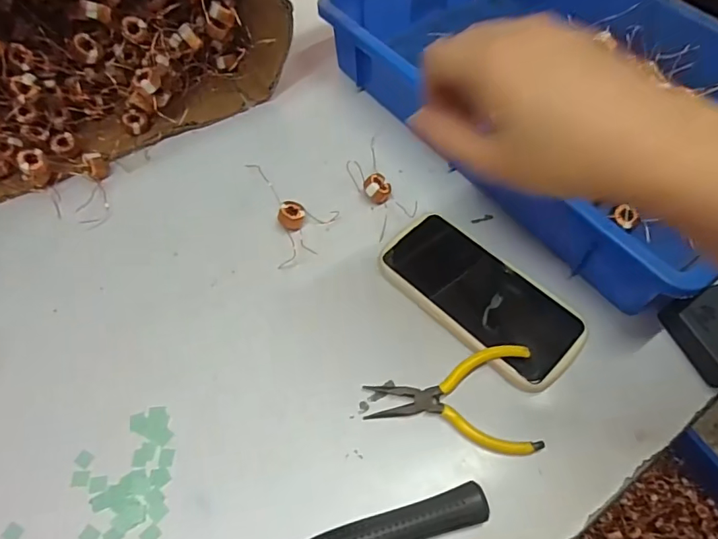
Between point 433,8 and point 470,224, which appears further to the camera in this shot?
point 433,8

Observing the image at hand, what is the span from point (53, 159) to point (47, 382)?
216 mm

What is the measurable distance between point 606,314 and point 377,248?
0.192m

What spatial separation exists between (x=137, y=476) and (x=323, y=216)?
25.0cm

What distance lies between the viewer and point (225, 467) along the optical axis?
338 mm

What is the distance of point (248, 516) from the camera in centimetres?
32.2

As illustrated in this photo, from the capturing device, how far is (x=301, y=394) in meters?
0.365

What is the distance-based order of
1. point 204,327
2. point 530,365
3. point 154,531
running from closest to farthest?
point 154,531
point 530,365
point 204,327

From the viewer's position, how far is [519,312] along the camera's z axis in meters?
0.378

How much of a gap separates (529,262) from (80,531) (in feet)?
1.263

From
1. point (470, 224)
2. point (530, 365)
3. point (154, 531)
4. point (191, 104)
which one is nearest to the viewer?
point (154, 531)

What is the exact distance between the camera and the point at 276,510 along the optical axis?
1.067 feet

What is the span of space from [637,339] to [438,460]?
0.184 m

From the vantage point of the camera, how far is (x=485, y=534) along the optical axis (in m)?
0.310

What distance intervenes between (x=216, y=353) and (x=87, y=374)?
0.097m

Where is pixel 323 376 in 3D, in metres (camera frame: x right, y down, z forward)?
(-0.027, 0.081, 0.370)

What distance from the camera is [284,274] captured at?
41.6 centimetres

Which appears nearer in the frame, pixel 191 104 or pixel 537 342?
pixel 537 342

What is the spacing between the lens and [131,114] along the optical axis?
48.9 centimetres

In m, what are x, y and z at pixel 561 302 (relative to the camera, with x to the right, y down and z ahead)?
(0.161, 0.026, 0.386)

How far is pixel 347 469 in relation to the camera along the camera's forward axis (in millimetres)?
336

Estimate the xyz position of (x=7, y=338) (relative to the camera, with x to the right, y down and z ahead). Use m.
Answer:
(-0.275, 0.054, 0.382)

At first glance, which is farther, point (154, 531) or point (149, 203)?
point (149, 203)
